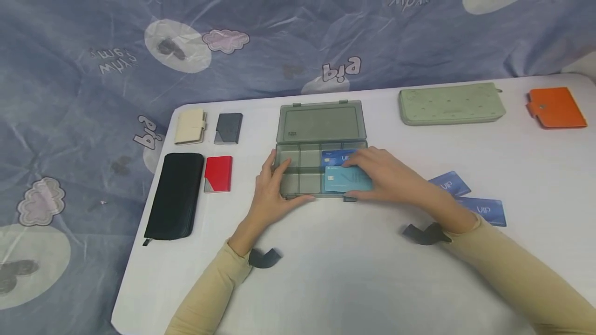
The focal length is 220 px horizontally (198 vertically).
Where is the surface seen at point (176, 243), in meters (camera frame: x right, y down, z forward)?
(-0.252, 0.186, 0.482)

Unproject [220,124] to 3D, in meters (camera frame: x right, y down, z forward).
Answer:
(-0.188, -0.126, 0.581)

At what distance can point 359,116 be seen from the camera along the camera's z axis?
513 mm

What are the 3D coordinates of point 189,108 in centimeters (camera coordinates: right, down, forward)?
(-28.5, -18.5, 61.6)

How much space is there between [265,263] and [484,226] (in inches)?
13.86

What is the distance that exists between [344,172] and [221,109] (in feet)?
1.288

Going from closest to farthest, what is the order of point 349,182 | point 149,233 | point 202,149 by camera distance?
1. point 349,182
2. point 149,233
3. point 202,149

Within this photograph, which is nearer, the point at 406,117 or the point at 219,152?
the point at 406,117

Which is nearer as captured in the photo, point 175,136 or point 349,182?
point 349,182

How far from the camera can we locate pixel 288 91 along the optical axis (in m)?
0.617

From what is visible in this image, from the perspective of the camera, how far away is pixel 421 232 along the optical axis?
0.376 meters

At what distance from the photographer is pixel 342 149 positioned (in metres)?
0.496

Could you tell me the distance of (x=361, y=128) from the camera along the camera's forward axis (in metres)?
0.492

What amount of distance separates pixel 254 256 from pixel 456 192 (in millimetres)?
409

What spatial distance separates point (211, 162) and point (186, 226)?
0.558 ft

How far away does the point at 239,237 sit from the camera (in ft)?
1.351

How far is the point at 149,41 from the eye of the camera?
451 millimetres

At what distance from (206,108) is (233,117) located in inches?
3.44

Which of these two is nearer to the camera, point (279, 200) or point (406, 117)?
point (279, 200)

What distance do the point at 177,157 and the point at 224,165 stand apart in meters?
0.127

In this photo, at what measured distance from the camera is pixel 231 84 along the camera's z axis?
58.7cm

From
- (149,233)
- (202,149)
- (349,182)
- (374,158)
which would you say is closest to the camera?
(374,158)

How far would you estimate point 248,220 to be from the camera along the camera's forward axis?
42.2 centimetres
